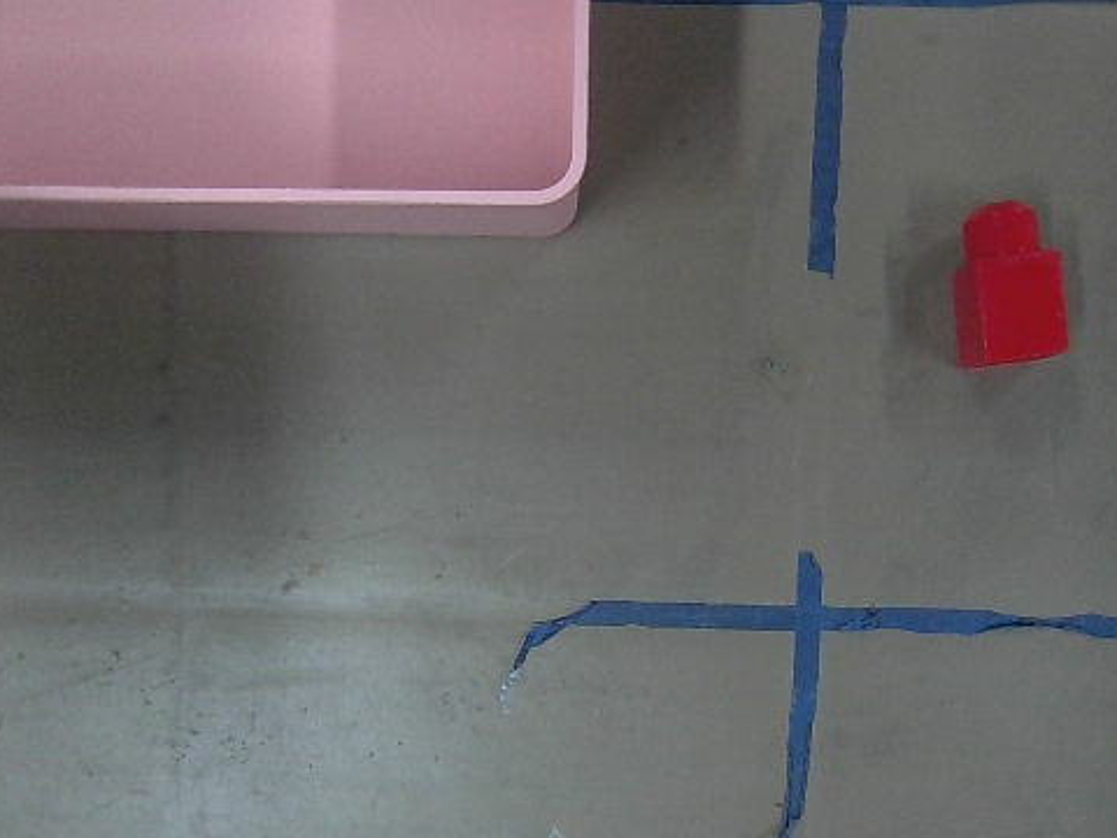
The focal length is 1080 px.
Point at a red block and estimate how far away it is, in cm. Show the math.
Position in the image: (1011, 285)
Edges: (1003, 203), (1015, 361)
Size in pixels = sqrt((1015 - 1003)^2 + (361 - 203)^2) = 158 px
True size ≈ 5.9 cm
Distance from the camera = focal length * true size / size in pixels = 1080 * 5.9 / 158 = 40.3 cm
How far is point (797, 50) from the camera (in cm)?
40.8
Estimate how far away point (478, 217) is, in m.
0.360
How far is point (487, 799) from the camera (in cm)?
43.9
